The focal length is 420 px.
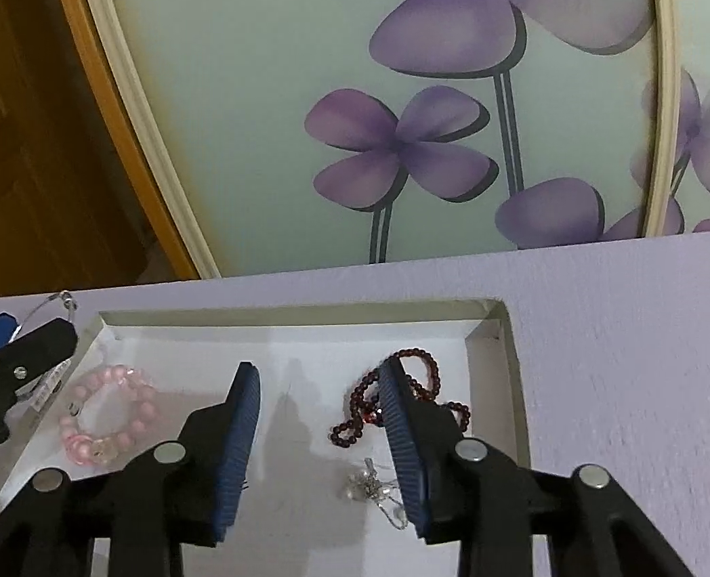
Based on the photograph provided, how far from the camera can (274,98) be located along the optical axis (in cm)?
55.2

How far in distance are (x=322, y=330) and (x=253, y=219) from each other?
1.596 ft

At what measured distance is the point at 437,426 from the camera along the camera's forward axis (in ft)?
0.30

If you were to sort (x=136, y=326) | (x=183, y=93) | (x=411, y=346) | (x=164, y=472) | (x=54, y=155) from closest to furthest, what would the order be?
1. (x=164, y=472)
2. (x=411, y=346)
3. (x=136, y=326)
4. (x=183, y=93)
5. (x=54, y=155)

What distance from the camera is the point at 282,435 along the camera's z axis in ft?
0.69

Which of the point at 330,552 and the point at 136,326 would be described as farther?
the point at 136,326

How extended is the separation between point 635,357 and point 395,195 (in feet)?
1.60

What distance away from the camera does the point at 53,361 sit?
143 mm

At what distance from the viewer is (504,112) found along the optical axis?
20.83 inches

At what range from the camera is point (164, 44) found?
49.7cm

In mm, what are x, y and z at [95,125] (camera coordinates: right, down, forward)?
(-1230, -774, 1608)

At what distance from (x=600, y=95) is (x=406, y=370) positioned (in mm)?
529

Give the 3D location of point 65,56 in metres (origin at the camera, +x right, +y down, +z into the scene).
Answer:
(-1.308, -1.056, 1.346)

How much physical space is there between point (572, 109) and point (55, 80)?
74.74 inches

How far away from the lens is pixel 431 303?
0.23 metres

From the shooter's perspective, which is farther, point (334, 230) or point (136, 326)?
point (334, 230)

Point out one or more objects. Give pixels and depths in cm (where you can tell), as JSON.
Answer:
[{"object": "dark red beads", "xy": [370, 402]}, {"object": "lilac tabletop", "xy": [660, 403], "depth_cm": 17.1}, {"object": "pink bracelet", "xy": [112, 416]}]

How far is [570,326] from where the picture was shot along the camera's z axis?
0.23 metres
